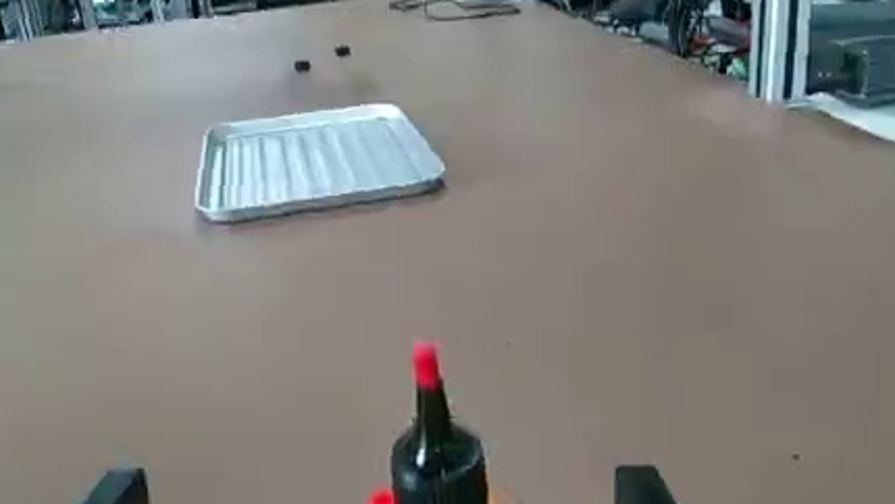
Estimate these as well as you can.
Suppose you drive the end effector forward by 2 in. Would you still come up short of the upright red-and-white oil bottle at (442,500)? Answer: No
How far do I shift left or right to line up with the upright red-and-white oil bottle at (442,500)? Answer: Right 10 mm
